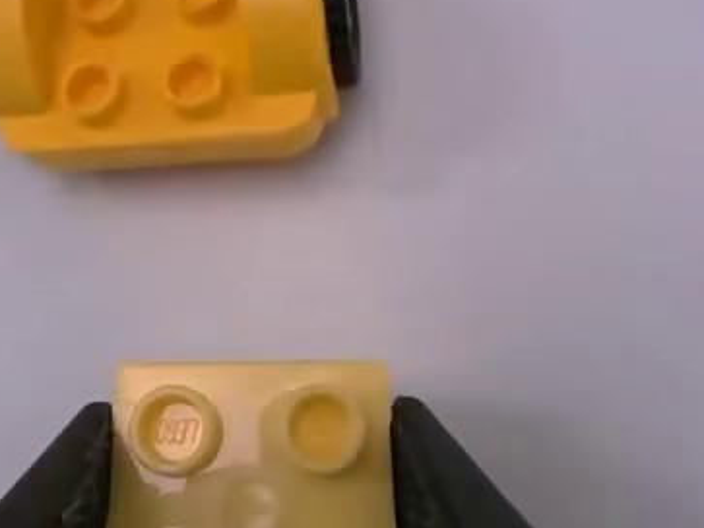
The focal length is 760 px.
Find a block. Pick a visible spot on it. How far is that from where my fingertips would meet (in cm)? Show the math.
Where the fingertips would meet: at (256, 445), depth ≈ 9.5 cm
Block: at (249, 503), depth ≈ 8.1 cm
Forward = object depth - fingertip depth = 8.1 - 9.5 = -1.4 cm
Right of the fingertips ≈ -0.1 cm
Down from the fingertips ≈ 0.1 cm
Distance = √(forward² + right² + down²) = √((-1.4)² + (-0.1)² + 0.1²) = 1.4 cm
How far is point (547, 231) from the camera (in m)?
0.114
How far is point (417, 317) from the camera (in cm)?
11.4
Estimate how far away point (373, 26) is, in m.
0.133
